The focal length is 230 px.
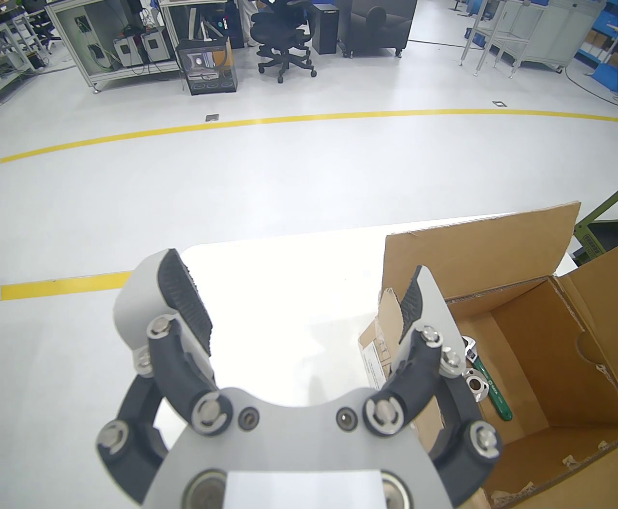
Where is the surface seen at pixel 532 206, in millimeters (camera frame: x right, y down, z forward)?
(1611, -358, 1494)

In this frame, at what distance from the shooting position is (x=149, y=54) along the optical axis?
227.2cm

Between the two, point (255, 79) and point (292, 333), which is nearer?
point (292, 333)

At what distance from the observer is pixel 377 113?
2.085 metres

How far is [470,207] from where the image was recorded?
1.477 m

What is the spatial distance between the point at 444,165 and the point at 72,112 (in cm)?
364.8

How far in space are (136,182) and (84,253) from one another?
0.606m

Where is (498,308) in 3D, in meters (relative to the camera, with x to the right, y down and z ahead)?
(0.407, 0.104, 0.453)

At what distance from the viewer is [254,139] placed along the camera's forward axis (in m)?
1.866

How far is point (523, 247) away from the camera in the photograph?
0.992ft

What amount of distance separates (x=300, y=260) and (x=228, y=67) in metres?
2.612

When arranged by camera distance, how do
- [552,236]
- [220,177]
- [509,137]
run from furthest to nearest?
[509,137] → [220,177] → [552,236]

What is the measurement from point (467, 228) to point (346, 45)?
366.9cm

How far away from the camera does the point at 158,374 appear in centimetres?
7.1

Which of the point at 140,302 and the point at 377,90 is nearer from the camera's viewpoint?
the point at 140,302

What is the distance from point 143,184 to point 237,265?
59.97 inches

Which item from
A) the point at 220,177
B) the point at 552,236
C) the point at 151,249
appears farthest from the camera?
the point at 220,177

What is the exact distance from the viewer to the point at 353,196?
152.3cm

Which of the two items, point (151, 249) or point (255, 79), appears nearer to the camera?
point (151, 249)

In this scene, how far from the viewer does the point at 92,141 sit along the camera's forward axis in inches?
74.55

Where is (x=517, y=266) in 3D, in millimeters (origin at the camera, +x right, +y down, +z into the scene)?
(317, 14, 319)

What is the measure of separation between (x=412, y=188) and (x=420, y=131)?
30.14 inches

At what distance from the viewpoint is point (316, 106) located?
2.151 m
